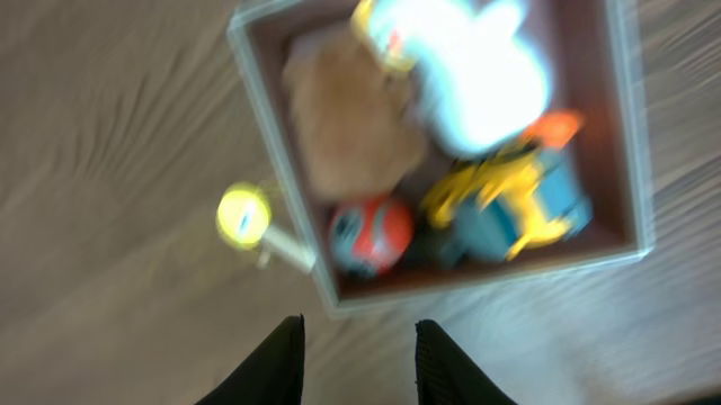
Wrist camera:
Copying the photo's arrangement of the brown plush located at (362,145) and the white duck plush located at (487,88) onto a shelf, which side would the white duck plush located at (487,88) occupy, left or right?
right
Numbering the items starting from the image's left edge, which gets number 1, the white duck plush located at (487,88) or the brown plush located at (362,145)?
the brown plush
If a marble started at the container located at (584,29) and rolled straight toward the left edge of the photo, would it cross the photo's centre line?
yes
